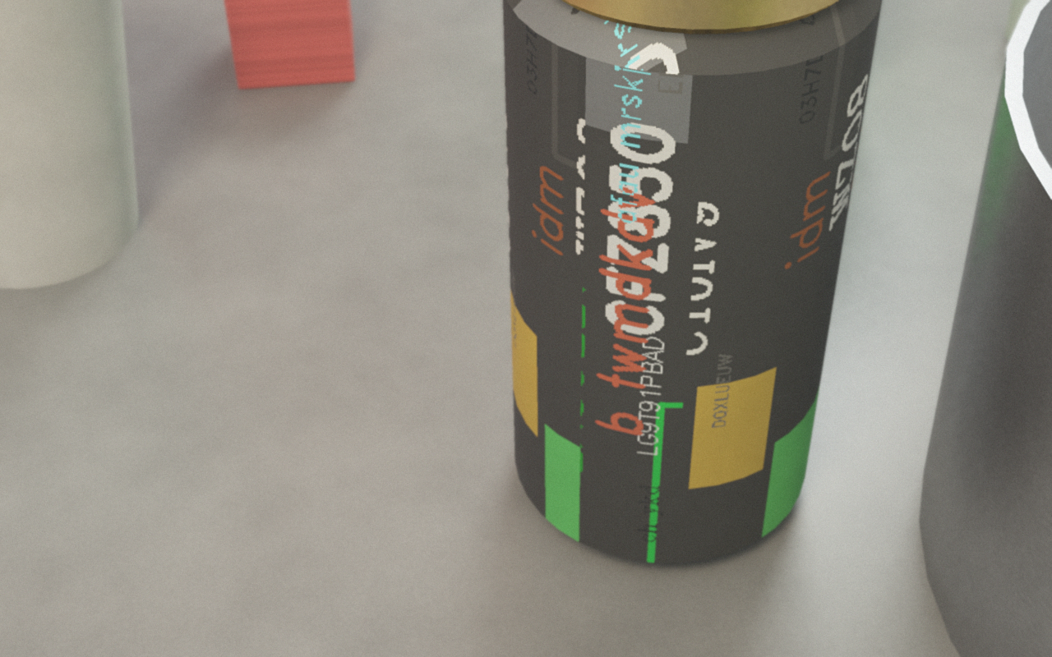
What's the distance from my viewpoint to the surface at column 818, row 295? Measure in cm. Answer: 28.9 cm.
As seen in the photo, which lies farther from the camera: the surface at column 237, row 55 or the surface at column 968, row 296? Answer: The surface at column 237, row 55.
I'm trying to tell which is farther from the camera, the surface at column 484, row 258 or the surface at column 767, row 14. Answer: The surface at column 484, row 258.
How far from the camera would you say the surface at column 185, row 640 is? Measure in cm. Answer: 31.6 cm.
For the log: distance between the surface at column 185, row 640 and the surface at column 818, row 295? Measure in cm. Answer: 15.4 cm.
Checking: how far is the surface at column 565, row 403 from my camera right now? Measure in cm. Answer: 30.3 cm.
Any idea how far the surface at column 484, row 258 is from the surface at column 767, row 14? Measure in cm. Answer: 18.8 cm.
